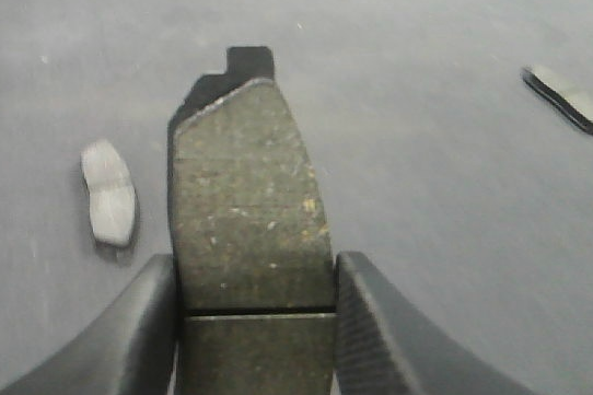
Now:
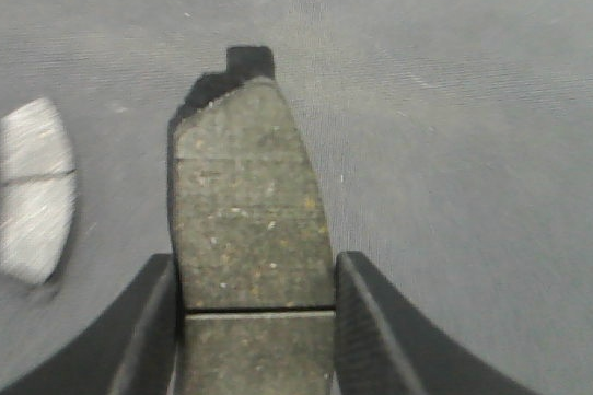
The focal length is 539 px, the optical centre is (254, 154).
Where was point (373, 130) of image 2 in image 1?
[343, 143]
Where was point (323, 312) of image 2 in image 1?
moved
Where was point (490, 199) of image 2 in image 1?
[439, 177]
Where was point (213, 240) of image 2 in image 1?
moved
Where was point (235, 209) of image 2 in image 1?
moved
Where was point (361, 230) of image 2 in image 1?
[347, 203]
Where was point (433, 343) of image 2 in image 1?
on the gripper
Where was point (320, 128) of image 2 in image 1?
[304, 145]
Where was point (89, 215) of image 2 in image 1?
[147, 209]
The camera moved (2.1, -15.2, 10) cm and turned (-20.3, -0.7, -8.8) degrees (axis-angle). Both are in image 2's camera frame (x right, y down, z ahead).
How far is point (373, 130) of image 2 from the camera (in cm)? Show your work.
Match in image 1: (343, 143)
Lens distortion: small
With the camera's turn undone = (343, 143) rotated by (20.3, 0.7, 8.8) degrees = (372, -41)
Disparity in y = -41 - 130 = -171 px
Pixels from centre = -41 - 154 = -195 px
Depth = (focal length × move down - pixels from centre × move ahead) / disparity = (539 × (-15.2) - (-195) × 10) / (-171) = (-8192.8 - (-1950)) / (-171) = -6242.8 / (-171) = 36.5 cm
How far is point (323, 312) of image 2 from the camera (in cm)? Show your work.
Match in image 1: it moved, so can't triangulate
Depth ≈ 12.8 cm
